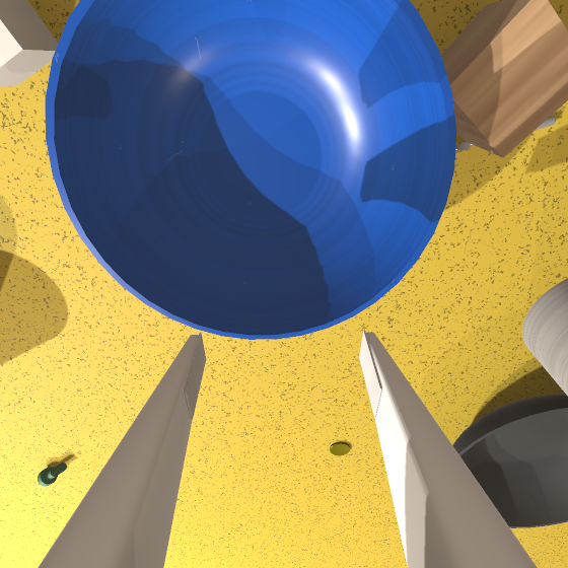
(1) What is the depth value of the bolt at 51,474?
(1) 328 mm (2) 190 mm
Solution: 1
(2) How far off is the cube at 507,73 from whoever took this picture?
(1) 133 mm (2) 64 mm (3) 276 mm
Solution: 1
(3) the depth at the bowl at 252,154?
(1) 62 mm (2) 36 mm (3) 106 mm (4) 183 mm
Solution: 4
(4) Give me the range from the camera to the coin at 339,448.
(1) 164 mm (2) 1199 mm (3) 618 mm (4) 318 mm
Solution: 4
